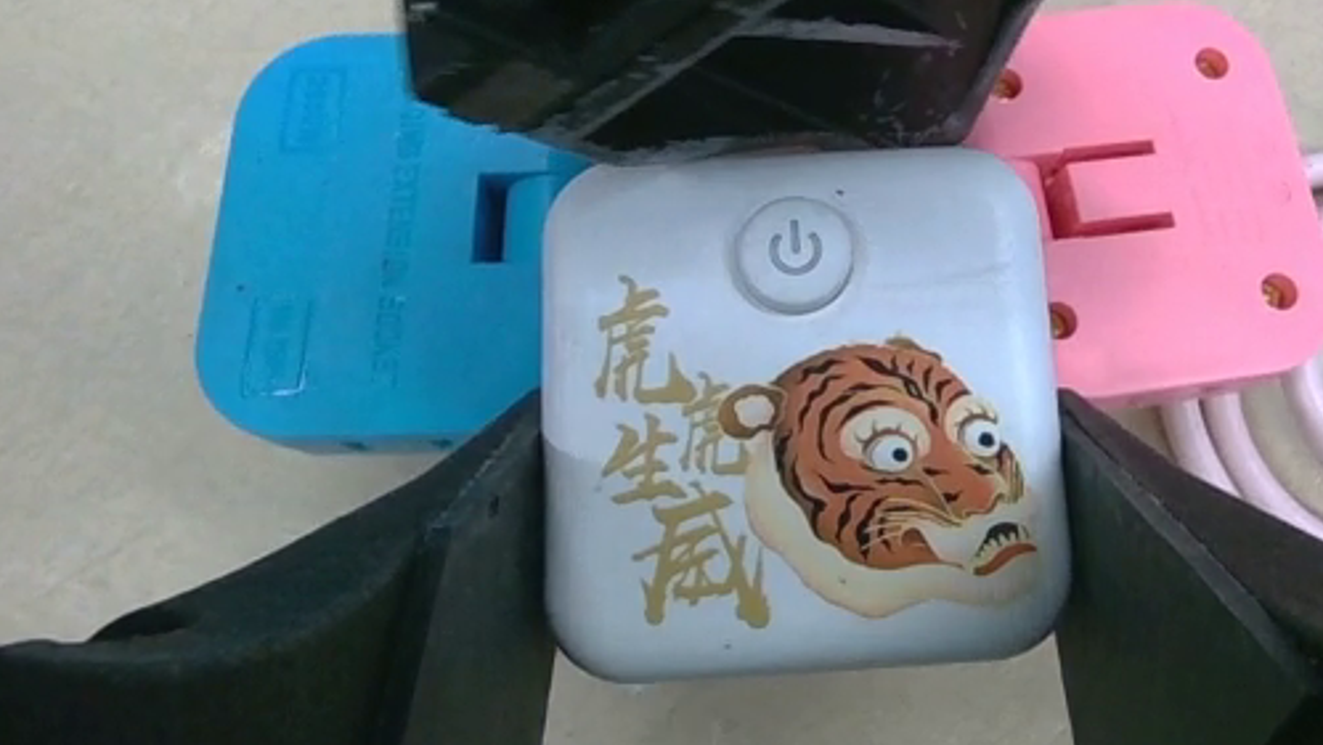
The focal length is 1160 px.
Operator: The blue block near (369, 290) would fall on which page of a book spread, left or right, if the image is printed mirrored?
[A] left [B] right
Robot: B
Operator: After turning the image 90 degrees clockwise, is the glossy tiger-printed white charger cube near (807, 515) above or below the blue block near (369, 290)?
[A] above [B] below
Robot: B
